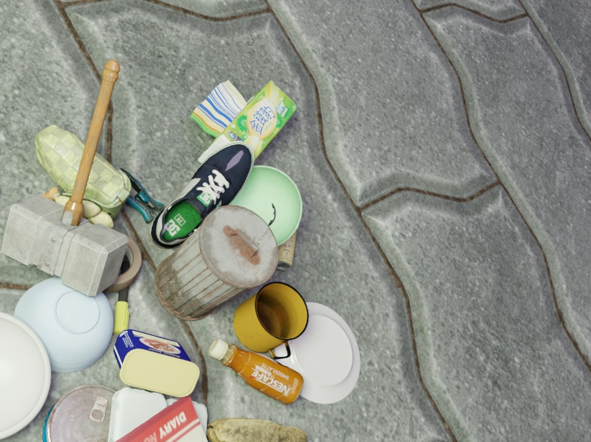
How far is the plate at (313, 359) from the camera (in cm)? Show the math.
Opposite edges: (342, 317), (300, 397)
True span: about 16.2 cm
Span in the image = sqrt((342 - 300)^2 + (397 - 317)^2) = 90 px
Focal length: about 670 px
Distance from the camera = focal length * true span / span in the image = 670 * 16.2 / 90 = 120.6 cm
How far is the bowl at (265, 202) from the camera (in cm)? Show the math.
Opposite edges: (246, 178), (299, 225)
True span: about 12.7 cm
Span in the image = sqrt((299 - 246)^2 + (225 - 178)^2) = 71 px
Distance from the camera = focal length * true span / span in the image = 670 * 12.7 / 71 = 119.8 cm
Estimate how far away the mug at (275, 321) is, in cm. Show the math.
Opposite edges: (241, 343), (301, 295)
True span: about 13.1 cm
Span in the image = sqrt((301 - 241)^2 + (343 - 295)^2) = 77 px
Distance from the camera = focal length * true span / span in the image = 670 * 13.1 / 77 = 114.0 cm
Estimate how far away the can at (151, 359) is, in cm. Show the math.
Opposite edges: (113, 353), (199, 375)
True span: about 13.3 cm
Span in the image = sqrt((199 - 113)^2 + (375 - 353)^2) = 89 px
Distance from the camera = focal length * true span / span in the image = 670 * 13.3 / 89 = 100.1 cm
